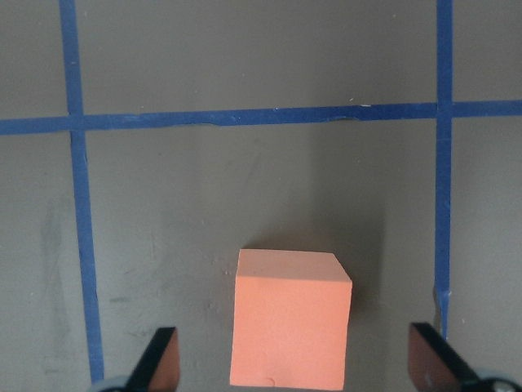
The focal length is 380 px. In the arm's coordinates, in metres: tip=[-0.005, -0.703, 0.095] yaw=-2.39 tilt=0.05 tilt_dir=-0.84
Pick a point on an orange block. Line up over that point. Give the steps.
Orange block: at (292, 294)
Where the gripper would land: (286, 308)
Error right in the picture ~ 0.003 m
Error up in the picture ~ 0.007 m
Picture right, in the arm's axes = (cos(yaw), sin(yaw)) = (cos(-2.39), sin(-2.39)) = (-0.731, -0.683)
Picture up, in the arm's axes = (-sin(yaw), cos(yaw)) = (0.683, -0.731)
Move = error right * picture right + error up * picture up = 0.003 * (-0.731, -0.683) + 0.007 * (0.683, -0.731) = (0.003, -0.007) m
Target = tip + move = (-0.005, -0.703) + (0.003, -0.007) = (-0.002, -0.710) m
Distance to move = sqrt(0.003**2 + (-0.007)**2) = 0.008 m
Lined up before the move (within 0.02 m)? 0.008 < 0.02, so yes
